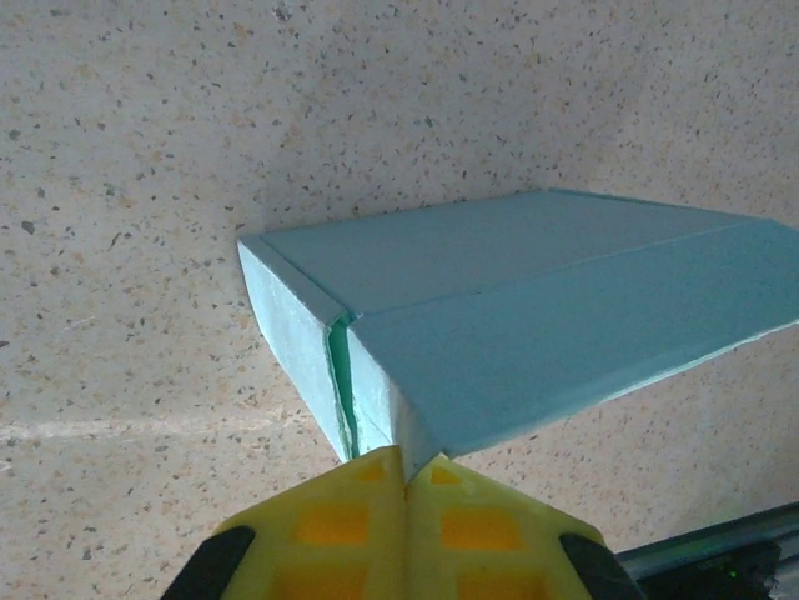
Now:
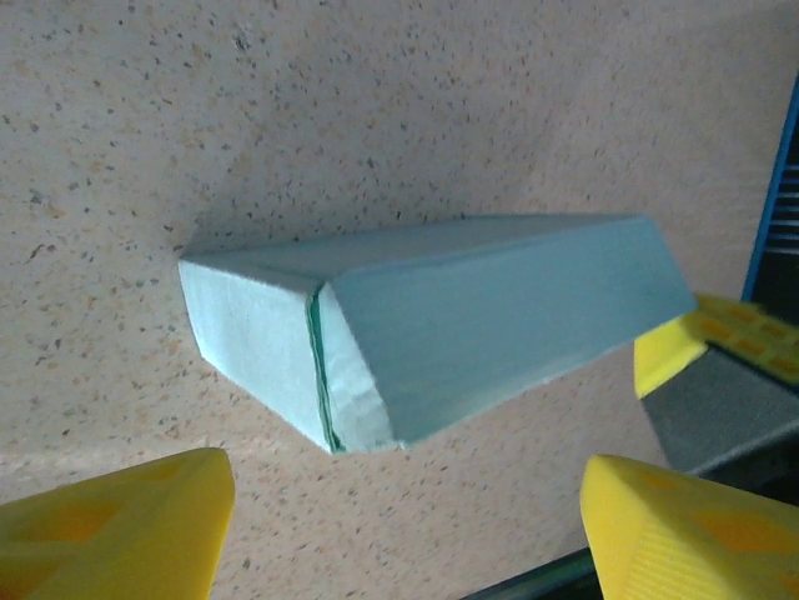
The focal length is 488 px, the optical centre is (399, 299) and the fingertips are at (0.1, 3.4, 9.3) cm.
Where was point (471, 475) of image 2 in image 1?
[565, 445]
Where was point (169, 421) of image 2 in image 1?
[247, 391]
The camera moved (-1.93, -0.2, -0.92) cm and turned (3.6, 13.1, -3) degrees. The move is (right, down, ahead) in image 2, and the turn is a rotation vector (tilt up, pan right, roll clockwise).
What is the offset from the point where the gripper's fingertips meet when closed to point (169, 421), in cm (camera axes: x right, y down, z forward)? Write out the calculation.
In image 1: (247, 391)
Lens distortion: small
With the camera's turn undone = (247, 391) rotated by (-3.6, -13.1, 3) degrees = (103, 423)
Parallax in x = 103 − 169 = -66 px
Pixels from centre = 103 − 399 = -296 px
Depth = (focal length × move right − pixels from centre × move ahead) / parallax = (488 × (-1.93) − (-296) × (-0.92)) / (-66) = (-941.84 − 272.32) / (-66) = -1214.16 / (-66) = 18.4 cm
Right of the camera = (x − centre x) × depth / focal length = (169 − 399) × 18.4 / 488 = -8.7 cm
Down from the camera = (y − centre y) × depth / focal length = (421 − 299) × 18.4 / 488 = 4.6 cm
Offset = (right, down, depth) − fingertips = (-8.7, 4.6, 18.4) − (0.1, 3.4, 9.3) = (-8.8, 1.2, 9.1) cm
Between the fingers? no
